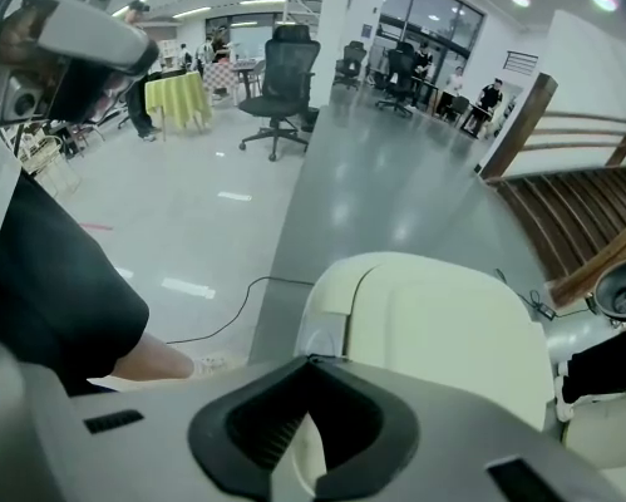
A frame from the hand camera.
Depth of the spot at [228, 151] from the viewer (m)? 1.80
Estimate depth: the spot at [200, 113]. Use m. 1.98
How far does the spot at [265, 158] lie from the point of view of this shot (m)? 1.76
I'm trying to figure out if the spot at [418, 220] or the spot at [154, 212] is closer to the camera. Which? spot at [418, 220]
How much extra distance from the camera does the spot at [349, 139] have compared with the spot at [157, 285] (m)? 0.53
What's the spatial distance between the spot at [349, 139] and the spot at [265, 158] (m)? 0.84
